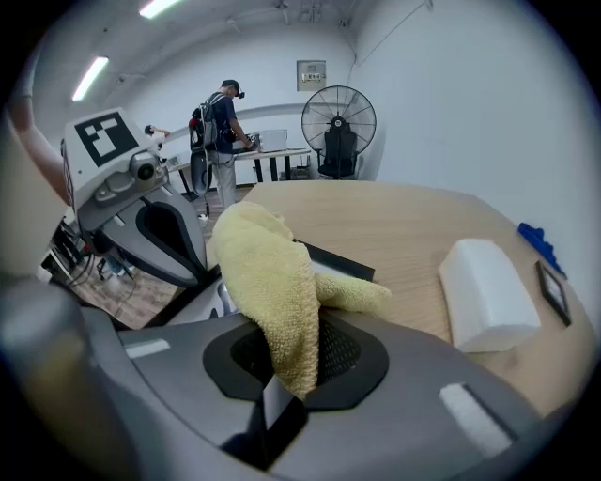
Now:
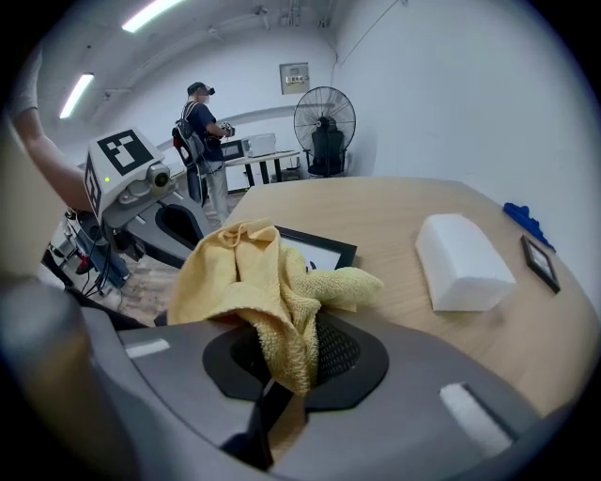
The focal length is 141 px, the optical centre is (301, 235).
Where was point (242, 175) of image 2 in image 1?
[251, 170]
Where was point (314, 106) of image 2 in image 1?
[328, 105]
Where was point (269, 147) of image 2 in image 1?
[281, 143]
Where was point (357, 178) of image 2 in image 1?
[370, 183]
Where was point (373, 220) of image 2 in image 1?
[390, 234]
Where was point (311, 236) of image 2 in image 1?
[321, 250]
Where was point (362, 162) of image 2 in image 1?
[373, 165]
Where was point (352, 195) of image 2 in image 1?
[367, 202]
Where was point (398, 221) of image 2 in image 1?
[418, 237]
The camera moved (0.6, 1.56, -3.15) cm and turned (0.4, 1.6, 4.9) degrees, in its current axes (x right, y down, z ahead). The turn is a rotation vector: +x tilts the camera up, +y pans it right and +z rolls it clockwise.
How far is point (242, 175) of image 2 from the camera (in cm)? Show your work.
In image 1: (251, 170)
Lens distortion: small
With the camera's turn undone = (251, 170) rotated by (-0.4, -1.6, -4.9) degrees = (241, 175)
Disparity in x = 241 − 242 = -1 px, too small to triangulate
Depth by eye ≈ 246.4 cm
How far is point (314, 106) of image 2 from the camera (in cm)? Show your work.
In image 1: (328, 105)
Lens distortion: too large to triangulate
Depth by eye ≈ 123.6 cm
